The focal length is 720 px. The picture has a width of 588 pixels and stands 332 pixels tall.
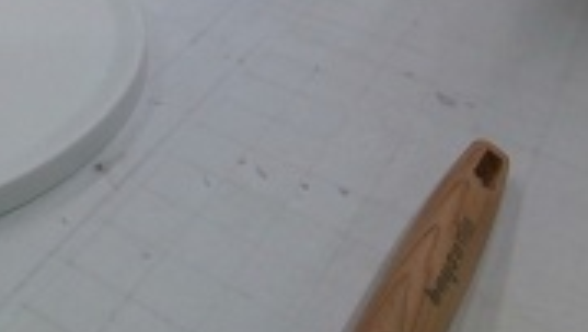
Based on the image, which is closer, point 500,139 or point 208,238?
point 208,238

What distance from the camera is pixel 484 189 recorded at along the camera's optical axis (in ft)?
0.827

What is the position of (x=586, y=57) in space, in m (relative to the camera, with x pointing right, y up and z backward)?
(0.137, 0.052, -0.348)

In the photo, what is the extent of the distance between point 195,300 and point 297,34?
6.15 inches

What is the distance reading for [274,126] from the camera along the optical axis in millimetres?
285

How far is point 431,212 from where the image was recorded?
0.237 m

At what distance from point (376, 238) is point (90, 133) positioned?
108 mm

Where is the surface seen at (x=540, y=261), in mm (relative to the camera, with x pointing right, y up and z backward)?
(81, -31, -252)

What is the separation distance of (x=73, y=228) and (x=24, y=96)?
0.204 ft

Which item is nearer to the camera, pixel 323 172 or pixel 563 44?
pixel 323 172

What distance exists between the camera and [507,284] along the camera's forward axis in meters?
0.244

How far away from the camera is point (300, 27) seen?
341 mm

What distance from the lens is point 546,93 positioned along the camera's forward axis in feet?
1.058

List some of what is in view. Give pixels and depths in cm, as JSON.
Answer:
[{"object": "handle", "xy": [425, 284], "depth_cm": 21.1}]

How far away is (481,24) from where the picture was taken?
1.180ft

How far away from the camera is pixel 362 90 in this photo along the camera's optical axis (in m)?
0.310

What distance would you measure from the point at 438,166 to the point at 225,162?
82 millimetres
